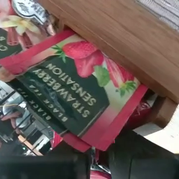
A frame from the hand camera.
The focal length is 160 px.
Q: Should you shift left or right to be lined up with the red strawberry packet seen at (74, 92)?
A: Left.
